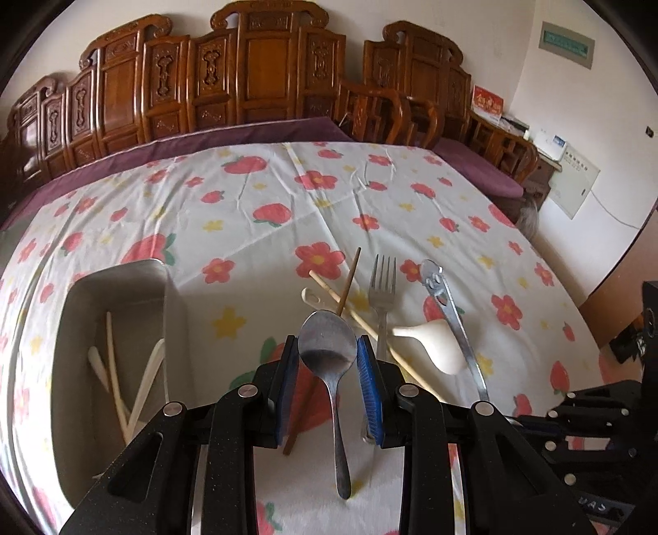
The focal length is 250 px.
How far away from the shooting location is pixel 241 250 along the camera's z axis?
267mm

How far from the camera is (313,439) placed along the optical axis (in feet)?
0.52

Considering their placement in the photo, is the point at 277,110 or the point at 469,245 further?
the point at 277,110

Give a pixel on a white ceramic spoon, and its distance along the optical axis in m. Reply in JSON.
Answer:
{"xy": [436, 342], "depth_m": 0.202}

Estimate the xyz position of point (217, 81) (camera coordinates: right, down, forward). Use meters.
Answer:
(-0.471, -0.839, 0.745)

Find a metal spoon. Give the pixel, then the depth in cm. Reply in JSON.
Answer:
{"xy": [328, 342], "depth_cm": 13.5}

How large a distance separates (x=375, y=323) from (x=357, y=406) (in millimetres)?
80

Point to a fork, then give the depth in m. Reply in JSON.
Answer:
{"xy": [383, 284], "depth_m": 0.261}

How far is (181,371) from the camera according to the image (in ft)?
0.49

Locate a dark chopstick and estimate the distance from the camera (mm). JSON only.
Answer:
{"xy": [350, 276], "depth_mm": 262}

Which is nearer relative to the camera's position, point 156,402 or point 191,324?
point 156,402

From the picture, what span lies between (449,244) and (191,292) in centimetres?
32.8

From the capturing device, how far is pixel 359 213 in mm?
337

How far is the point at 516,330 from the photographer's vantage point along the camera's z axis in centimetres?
24.2

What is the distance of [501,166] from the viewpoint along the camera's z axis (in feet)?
3.29

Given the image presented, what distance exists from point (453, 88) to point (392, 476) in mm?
1634

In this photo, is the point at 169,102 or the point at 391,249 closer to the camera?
the point at 391,249

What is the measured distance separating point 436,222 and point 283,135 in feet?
2.31

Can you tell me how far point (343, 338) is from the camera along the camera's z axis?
5.39 inches

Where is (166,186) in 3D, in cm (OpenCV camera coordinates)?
(-27.5, -15.9, 34.3)

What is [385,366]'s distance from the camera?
95mm

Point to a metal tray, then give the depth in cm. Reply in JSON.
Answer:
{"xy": [123, 272], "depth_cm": 17.1}

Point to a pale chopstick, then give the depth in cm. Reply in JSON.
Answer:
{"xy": [328, 289], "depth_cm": 24.7}
